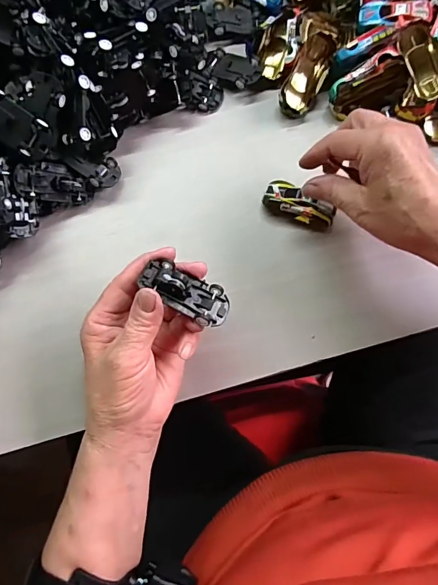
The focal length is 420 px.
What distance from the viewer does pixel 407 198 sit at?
0.267 meters

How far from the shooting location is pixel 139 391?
10.96 inches

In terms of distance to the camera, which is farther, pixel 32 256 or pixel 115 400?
pixel 32 256

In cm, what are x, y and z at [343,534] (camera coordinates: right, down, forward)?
(8.0, 15.6, 27.6)

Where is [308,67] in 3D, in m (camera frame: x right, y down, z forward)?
(0.081, -0.203, 0.376)

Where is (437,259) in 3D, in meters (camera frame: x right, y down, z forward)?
(0.141, -0.021, 0.275)

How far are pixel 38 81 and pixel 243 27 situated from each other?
206mm

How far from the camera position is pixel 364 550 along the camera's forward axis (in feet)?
0.845

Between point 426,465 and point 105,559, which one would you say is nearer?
point 105,559

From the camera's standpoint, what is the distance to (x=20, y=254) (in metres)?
0.360

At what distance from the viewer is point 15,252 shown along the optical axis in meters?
0.360

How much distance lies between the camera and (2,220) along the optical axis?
315 mm

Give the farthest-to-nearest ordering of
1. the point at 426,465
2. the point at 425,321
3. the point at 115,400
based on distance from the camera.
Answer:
the point at 426,465
the point at 425,321
the point at 115,400

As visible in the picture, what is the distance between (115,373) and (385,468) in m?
0.253

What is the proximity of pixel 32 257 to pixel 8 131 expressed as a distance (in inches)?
4.03

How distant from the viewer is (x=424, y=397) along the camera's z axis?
0.473 m

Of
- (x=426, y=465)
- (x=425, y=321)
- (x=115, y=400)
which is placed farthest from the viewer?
(x=426, y=465)

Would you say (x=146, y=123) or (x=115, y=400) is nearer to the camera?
(x=115, y=400)

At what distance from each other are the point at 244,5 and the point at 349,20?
0.106 metres

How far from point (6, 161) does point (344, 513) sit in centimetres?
36.9

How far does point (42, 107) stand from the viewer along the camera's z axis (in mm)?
320

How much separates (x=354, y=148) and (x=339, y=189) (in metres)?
0.033

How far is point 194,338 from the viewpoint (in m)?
0.299
